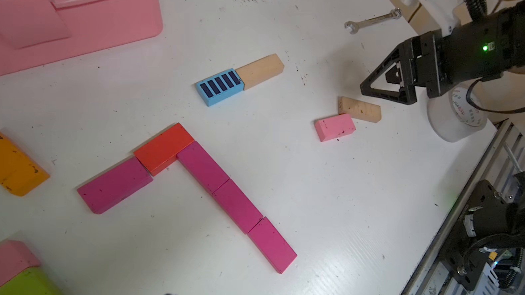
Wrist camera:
How long is it, the red block at (164, 148)? A rough figure will do. Tell me briefly.
It comes to about 0.06 m.

width check, the red block at (164, 148) vs 0.08 m: is it wider
No.

How much distance separates the camera from the magenta block at (116, 185)? A rough figure will do. Tell me briefly.
0.23 m or so.

The red block at (164, 148) is how far from the camera? A rough figure will do. Tell me briefly.
The depth is 0.26 m.

